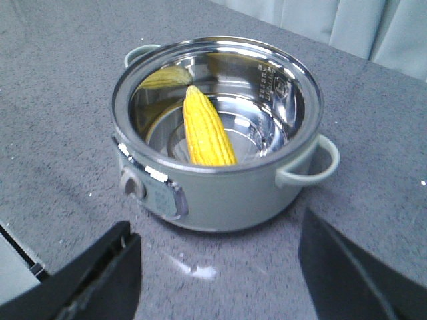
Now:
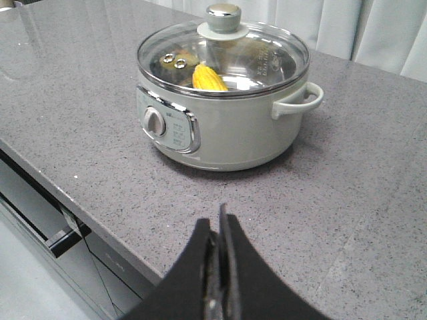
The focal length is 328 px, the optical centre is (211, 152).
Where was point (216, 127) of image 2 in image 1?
[206, 199]
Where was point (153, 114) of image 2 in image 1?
[130, 179]
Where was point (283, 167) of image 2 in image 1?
[287, 219]
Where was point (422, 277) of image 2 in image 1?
out of view
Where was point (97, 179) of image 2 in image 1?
[73, 236]
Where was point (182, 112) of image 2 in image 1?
[164, 183]
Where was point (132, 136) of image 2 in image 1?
[113, 173]
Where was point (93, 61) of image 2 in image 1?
[71, 62]
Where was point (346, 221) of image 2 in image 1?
hidden
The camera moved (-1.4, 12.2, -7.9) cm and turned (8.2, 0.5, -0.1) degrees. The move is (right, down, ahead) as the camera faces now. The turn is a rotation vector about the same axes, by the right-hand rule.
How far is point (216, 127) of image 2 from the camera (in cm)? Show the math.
In image 1: (206, 199)
Lens distortion: small
With the camera's turn undone = (206, 199) rotated by (-8.2, -0.5, 0.1) degrees = (203, 248)
Disparity in y = 248 - 127 = 121 px
Pixels from centre = 248 - 152 = 96 px
Depth = (focal length * move down - pixels from centre * move ahead) / disparity = (328 * 12.2 - 96 * (-7.9)) / 121 = (4001.6 - (-758.4)) / 121 = 4760 / 121 = 39.3 cm
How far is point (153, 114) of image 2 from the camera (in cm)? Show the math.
In image 1: (130, 179)
Lens distortion: small
With the camera's turn undone = (130, 179) rotated by (-8.2, -0.5, 0.1) degrees = (125, 227)
Disparity in y = 227 - 114 = 113 px
Pixels from centre = 227 - 152 = 75 px
Depth = (focal length * move down - pixels from centre * move ahead) / disparity = (328 * 12.2 - 75 * (-7.9)) / 113 = (4001.6 - (-592.5)) / 113 = 4594.1 / 113 = 40.7 cm
